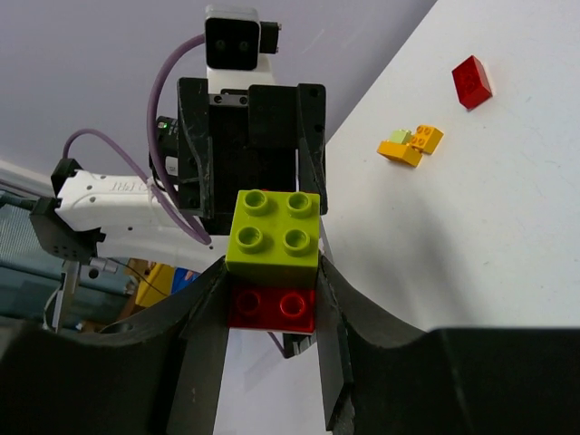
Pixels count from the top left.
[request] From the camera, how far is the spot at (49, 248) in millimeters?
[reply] 468 millimetres
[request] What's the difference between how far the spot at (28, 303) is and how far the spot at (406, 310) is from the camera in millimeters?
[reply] 3218 millimetres
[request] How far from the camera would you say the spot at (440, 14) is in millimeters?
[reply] 581 millimetres
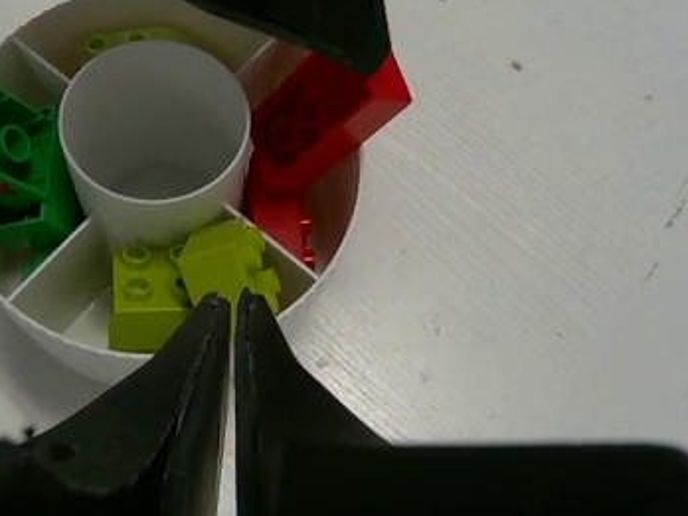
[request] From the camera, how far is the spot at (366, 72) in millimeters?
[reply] 248 millimetres
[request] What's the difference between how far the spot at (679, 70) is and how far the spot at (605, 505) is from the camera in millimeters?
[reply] 409 millimetres
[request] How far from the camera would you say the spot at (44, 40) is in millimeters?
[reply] 285 millimetres
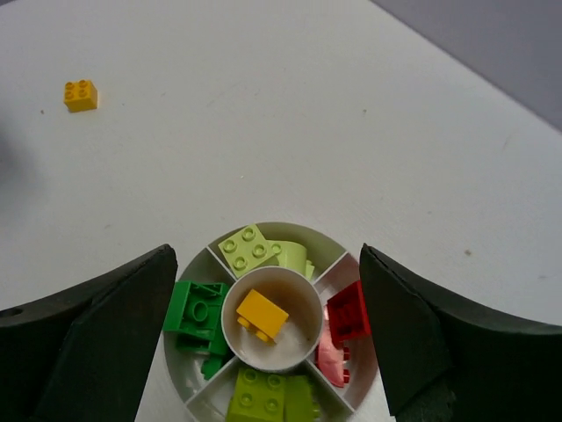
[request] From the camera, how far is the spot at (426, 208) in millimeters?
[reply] 372 millimetres
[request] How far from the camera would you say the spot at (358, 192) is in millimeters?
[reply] 381 millimetres
